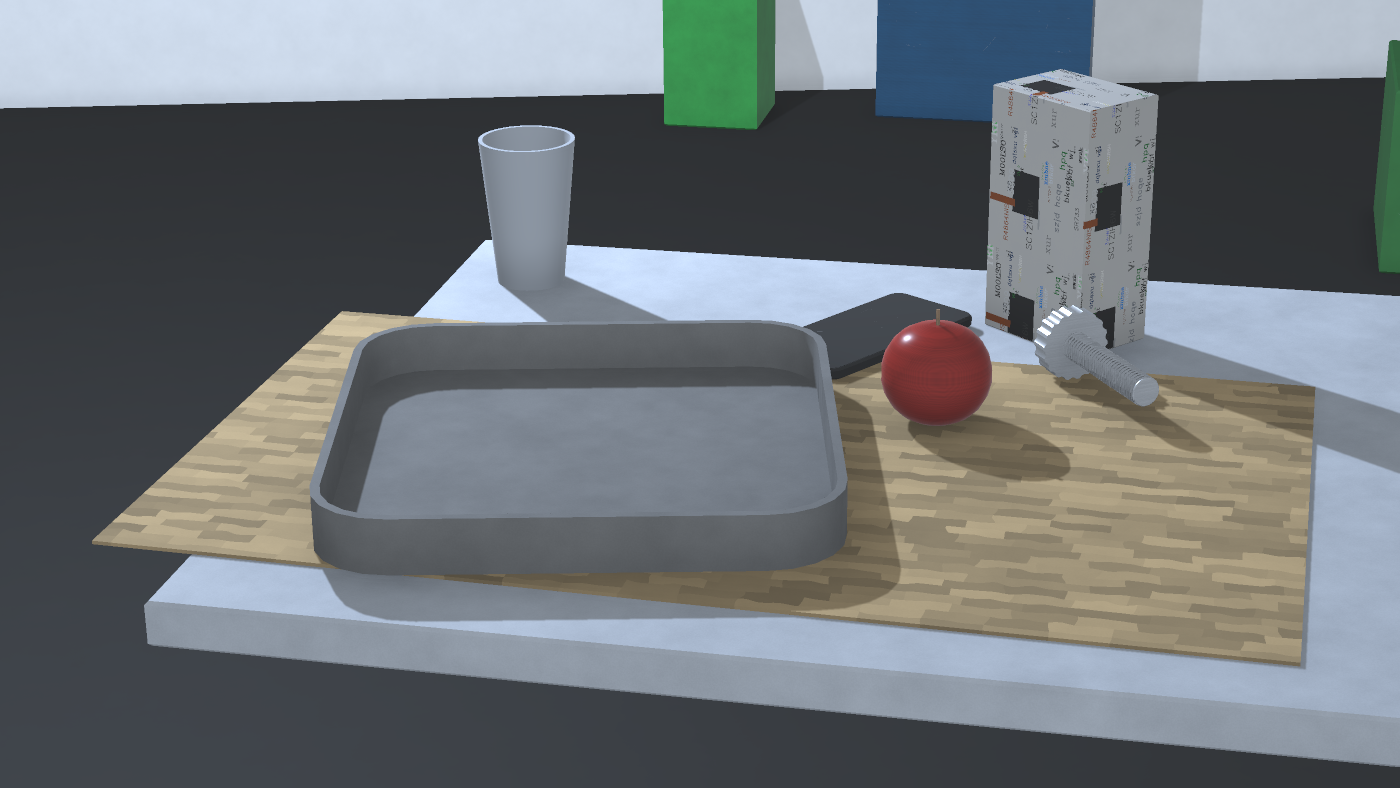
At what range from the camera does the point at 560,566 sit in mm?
1435

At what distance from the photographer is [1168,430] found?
1.62m

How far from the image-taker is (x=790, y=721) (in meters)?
2.71

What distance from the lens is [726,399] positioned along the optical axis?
5.479 feet

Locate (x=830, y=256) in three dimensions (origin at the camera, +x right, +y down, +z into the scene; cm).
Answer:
(21.1, -22.2, 414.1)

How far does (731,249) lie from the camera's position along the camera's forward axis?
4178mm

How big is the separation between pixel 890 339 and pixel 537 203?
0.29m

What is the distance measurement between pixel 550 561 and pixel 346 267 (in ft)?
8.97

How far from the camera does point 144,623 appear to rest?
9.644ft

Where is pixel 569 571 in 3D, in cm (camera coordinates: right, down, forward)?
(-7.3, 9.9, 143.6)

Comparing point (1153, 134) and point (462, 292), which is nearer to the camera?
point (1153, 134)

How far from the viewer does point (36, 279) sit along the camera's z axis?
160.07 inches

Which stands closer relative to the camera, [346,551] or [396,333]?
[346,551]

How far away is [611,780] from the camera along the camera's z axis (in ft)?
8.54

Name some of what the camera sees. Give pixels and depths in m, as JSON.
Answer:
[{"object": "cup", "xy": [528, 202], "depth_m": 1.855}, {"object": "bolt", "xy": [1084, 352], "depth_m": 1.673}]

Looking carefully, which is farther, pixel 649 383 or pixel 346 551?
pixel 649 383

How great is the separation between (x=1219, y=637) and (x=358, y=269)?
2880mm

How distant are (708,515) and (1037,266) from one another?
430 millimetres
